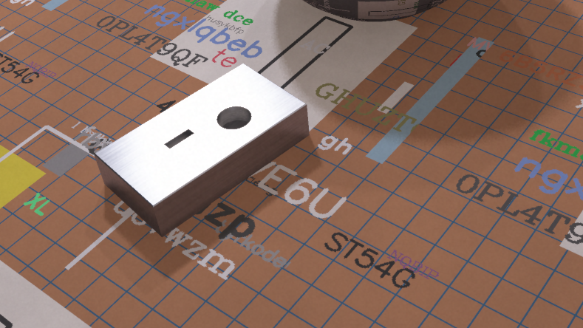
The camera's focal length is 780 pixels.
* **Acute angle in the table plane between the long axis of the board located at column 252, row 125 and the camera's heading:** 52 deg
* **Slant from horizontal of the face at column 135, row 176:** 0 deg
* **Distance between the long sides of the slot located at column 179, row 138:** 4mm
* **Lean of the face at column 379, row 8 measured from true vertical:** 33 deg
